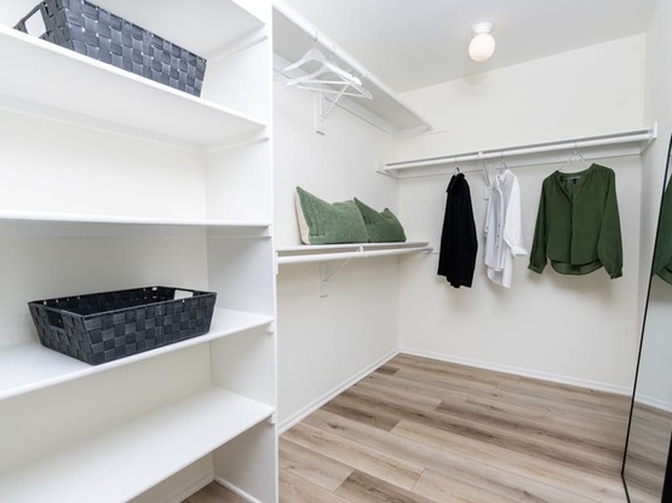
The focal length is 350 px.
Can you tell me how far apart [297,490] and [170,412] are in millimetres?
663

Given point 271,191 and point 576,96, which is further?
point 576,96

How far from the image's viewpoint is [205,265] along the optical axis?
1556mm

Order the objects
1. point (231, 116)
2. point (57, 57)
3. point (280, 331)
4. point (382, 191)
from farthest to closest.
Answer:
point (382, 191)
point (280, 331)
point (231, 116)
point (57, 57)

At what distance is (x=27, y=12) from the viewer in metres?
1.05

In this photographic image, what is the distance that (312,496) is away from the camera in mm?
1499

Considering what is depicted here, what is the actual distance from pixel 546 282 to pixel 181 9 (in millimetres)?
2741

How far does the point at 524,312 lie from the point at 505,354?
0.38 metres

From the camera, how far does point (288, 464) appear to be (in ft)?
5.58

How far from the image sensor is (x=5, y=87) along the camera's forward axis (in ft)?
3.11

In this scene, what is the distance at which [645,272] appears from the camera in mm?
2135

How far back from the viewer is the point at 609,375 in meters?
2.42

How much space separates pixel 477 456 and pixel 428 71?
261 cm

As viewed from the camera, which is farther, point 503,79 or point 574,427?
point 503,79

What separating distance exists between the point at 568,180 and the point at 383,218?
50.3 inches

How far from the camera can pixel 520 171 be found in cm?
264

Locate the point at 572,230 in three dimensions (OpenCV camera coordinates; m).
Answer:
(1.57, -0.14, 2.33)

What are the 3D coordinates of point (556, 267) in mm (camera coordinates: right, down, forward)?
(1520, 112, 2407)

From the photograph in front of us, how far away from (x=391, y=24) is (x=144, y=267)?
74.9 inches

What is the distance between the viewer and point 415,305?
10.3 feet

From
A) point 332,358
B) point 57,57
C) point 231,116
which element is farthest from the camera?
point 332,358

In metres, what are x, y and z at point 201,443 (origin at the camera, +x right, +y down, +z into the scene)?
(-0.45, 0.65, 1.17)

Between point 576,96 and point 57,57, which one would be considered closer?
point 57,57
